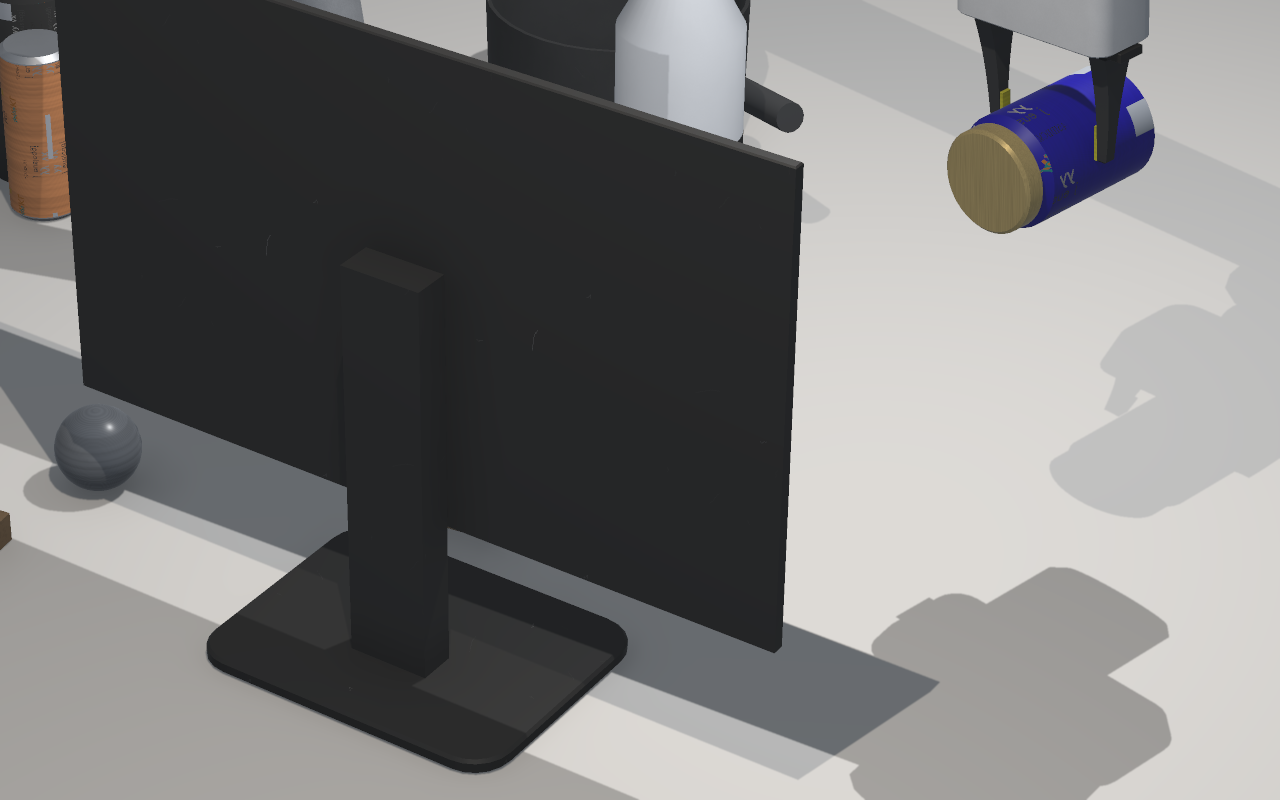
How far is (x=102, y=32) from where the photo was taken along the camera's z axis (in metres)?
2.189

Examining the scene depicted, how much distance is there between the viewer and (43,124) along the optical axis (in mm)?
2683

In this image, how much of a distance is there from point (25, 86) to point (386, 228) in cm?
62.3

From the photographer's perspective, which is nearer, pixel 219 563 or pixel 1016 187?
pixel 1016 187

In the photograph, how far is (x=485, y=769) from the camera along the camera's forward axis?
7.167ft

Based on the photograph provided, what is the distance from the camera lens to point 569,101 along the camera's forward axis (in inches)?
79.23

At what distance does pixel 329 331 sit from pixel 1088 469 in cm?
56.0

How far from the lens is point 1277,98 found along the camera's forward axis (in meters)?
2.926

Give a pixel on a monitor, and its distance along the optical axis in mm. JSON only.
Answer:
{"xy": [439, 346], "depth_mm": 2142}

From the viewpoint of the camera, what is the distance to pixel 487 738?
7.214 feet

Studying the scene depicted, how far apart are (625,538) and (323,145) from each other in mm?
284

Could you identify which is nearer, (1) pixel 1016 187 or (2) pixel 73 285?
(1) pixel 1016 187

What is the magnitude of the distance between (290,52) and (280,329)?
18.9 cm

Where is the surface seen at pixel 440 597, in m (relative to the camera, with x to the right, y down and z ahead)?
(-0.119, 0.118, 2.233)

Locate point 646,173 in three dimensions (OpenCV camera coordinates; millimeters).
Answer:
(4, -122, 2005)

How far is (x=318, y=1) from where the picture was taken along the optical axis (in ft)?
8.182

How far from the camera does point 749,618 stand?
2.112m

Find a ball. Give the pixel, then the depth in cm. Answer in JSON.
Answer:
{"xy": [98, 447], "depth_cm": 239.5}

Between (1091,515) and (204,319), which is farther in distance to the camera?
(1091,515)
